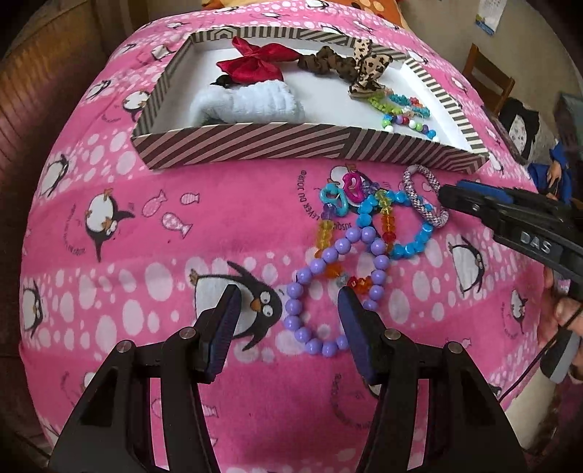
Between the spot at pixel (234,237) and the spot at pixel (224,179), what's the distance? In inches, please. 1.7 in
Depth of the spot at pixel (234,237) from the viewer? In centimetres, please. 13.3 cm
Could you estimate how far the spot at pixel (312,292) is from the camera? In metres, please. 0.128 m
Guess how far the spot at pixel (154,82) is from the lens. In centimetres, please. 18.0 cm
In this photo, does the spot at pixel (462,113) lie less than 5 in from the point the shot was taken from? No
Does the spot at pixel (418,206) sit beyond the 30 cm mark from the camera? No
